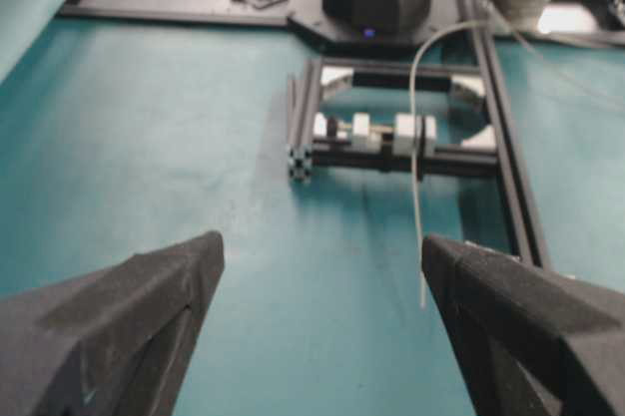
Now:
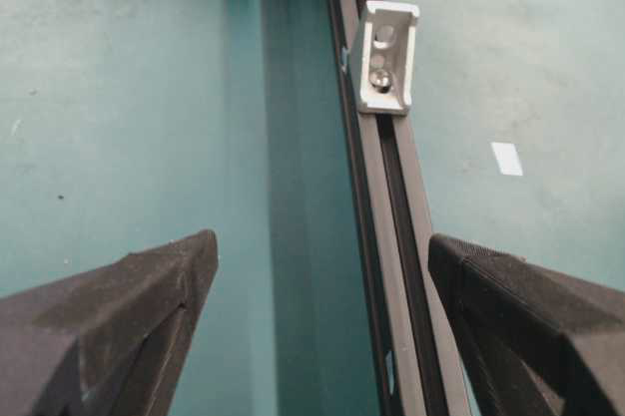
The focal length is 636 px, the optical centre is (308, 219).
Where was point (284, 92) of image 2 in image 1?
hidden
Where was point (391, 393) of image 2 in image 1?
out of view
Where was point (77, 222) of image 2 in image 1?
[370, 402]
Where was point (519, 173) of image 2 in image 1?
out of view
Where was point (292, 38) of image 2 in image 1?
hidden
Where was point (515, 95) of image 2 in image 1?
out of view
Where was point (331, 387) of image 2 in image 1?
out of view
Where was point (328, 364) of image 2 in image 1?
out of view
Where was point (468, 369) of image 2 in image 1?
on the gripper
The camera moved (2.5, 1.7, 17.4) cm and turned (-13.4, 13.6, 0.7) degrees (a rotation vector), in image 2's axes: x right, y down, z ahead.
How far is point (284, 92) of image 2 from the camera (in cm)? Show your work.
Same point in image 1: hidden, so can't triangulate
Depth by eye ≈ 27.5 cm
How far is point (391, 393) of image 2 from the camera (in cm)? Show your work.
Same point in image 1: out of view, so can't triangulate
Depth by eye ≈ 17.0 cm
